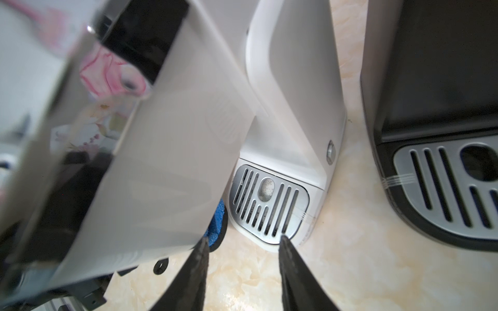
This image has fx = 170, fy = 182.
Should the camera swing left or right to bring the drip tray at (x=441, y=164) toward the centre of the view?
1) right 2) left
Answer: 1
Would you need to add to the black coffee machine at (x=429, y=70)'s x-coordinate to reach the centre's x?
1) yes 2) no
Answer: 2
